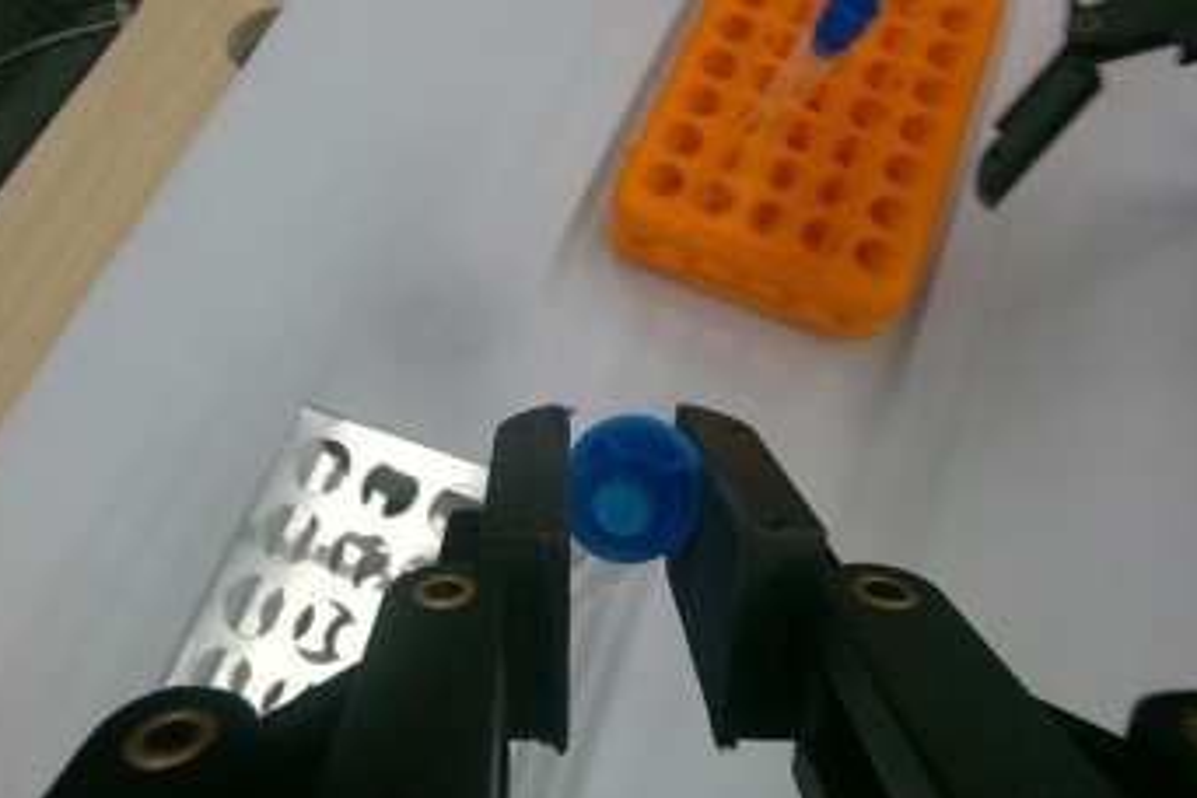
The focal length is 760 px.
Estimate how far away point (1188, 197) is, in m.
0.361
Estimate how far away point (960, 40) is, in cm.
33.2
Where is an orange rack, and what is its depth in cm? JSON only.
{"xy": [799, 232], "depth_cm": 30.1}
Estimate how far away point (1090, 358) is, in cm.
33.4
